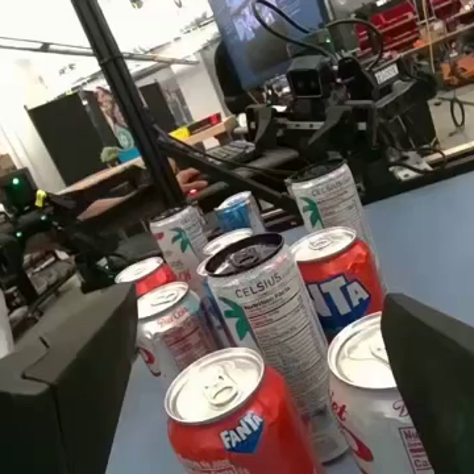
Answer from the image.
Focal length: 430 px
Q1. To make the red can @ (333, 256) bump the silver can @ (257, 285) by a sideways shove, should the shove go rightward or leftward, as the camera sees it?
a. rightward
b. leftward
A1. b

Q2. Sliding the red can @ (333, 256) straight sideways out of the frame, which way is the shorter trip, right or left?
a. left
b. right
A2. b

